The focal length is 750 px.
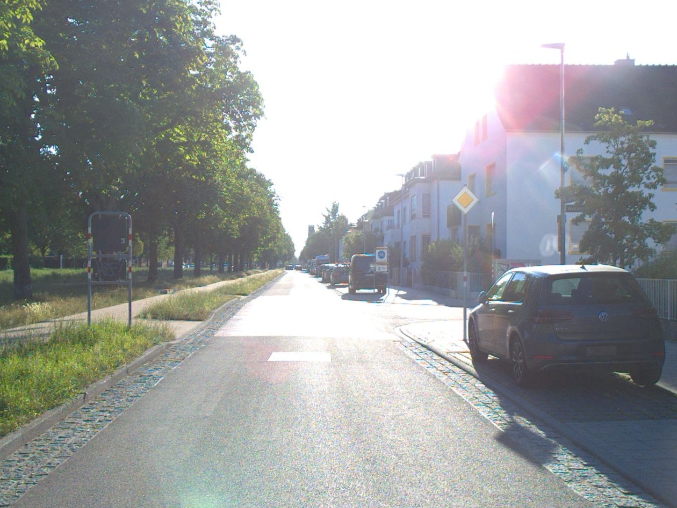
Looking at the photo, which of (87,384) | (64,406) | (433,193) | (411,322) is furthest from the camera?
(433,193)

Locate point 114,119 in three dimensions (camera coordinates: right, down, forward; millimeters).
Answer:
(-6046, -3445, 20245)

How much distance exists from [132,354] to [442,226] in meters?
45.5

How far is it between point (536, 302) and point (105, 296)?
19.6 metres

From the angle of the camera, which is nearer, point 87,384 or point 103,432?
point 103,432

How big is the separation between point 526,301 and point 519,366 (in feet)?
2.64

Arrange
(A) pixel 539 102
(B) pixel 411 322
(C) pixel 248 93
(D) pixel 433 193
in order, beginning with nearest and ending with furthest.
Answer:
(B) pixel 411 322, (C) pixel 248 93, (A) pixel 539 102, (D) pixel 433 193

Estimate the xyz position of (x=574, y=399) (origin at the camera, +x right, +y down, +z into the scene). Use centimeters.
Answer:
(264, 155, 852)

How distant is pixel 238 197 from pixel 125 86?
29.9m

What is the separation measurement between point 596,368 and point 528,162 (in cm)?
2846

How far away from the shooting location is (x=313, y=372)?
33.3 feet

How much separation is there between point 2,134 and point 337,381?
12860mm

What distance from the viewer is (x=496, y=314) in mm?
10741

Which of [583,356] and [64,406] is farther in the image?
[583,356]

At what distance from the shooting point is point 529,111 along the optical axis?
1502 inches

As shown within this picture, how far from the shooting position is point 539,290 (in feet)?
30.6

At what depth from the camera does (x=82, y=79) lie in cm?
1942

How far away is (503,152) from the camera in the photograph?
1453 inches

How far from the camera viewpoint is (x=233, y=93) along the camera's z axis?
97.5ft

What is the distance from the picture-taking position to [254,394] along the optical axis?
841cm

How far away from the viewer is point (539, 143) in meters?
36.4

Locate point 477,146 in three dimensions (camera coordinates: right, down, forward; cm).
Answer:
(769, -568, 4218)

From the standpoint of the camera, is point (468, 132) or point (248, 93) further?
point (468, 132)
